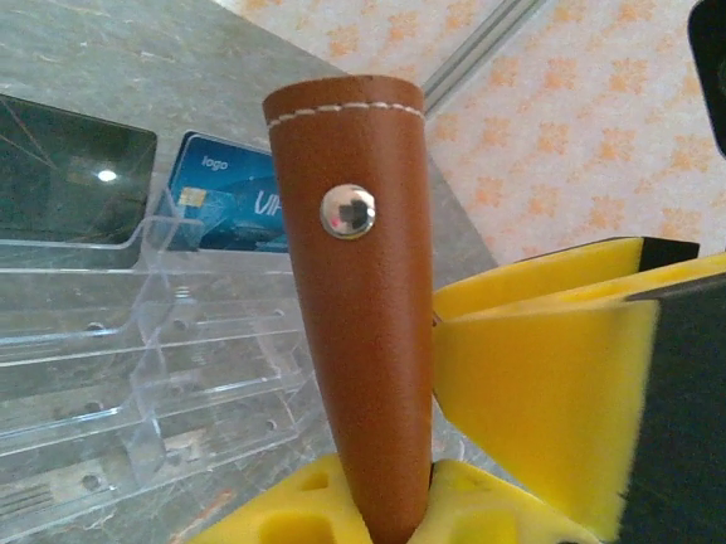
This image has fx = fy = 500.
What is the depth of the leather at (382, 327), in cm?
6.5
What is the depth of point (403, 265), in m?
0.063
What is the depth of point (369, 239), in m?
0.060
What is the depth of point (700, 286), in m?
0.061
